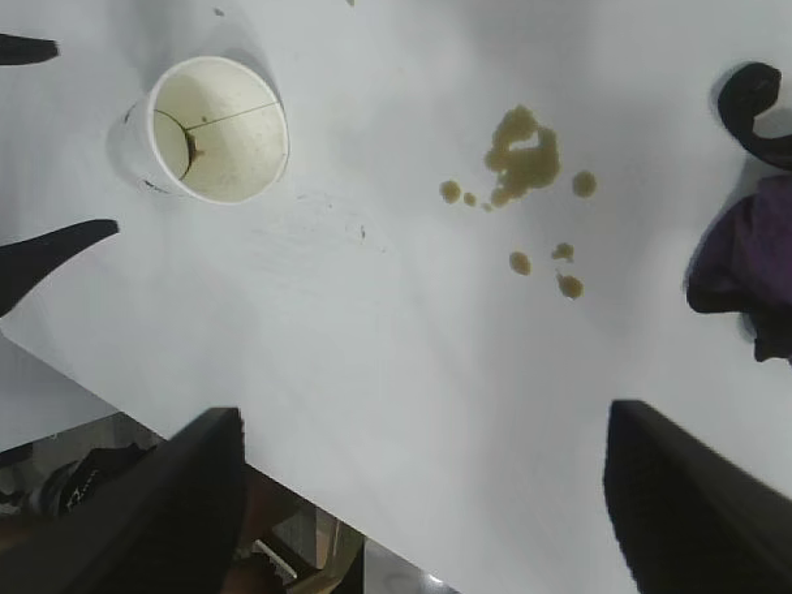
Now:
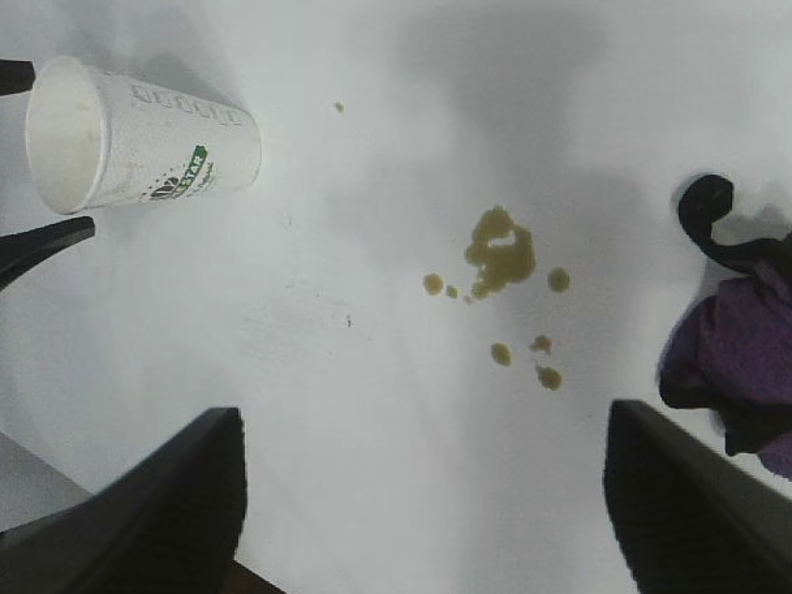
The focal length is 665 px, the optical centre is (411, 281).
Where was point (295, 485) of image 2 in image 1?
[311, 396]
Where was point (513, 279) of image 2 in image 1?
[535, 184]
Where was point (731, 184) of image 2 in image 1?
[777, 72]
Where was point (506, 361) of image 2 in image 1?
[525, 270]
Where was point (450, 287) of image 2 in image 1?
[468, 194]
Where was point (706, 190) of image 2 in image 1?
[749, 81]
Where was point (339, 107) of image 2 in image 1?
[349, 1]
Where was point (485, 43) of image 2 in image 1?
out of view
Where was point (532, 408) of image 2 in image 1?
[552, 318]
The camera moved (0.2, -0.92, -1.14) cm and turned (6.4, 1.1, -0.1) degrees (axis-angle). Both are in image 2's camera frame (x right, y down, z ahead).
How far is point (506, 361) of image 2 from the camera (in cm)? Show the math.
Match in image 1: (525, 270)
Lens distortion: small
With the camera's turn undone = (525, 270) rotated by (-6.4, -1.1, 0.1) degrees = (512, 345)
Parallax in y = 345 - 361 = -16 px
Pixels from centre = 345 - 281 = 64 px
Depth = (focal length * move down - pixels from centre * move ahead) / parallax = (665 * (-0.92) - 64 * (-1.14)) / (-16) = (-611.8 - (-72.96)) / (-16) = -538.84 / (-16) = 33.7 cm
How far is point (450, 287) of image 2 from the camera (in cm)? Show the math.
Match in image 1: (468, 194)
Lens distortion: small
With the camera's turn undone = (468, 194) rotated by (-6.4, -1.1, 0.1) degrees = (455, 269)
Parallax in y = 269 - 287 = -18 px
Pixels from centre = 269 - 281 = -12 px
Depth = (focal length * move down - pixels from centre * move ahead) / parallax = (665 * (-0.92) - (-12) * (-1.14)) / (-18) = (-611.8 - 13.68) / (-18) = -625.48 / (-18) = 34.7 cm
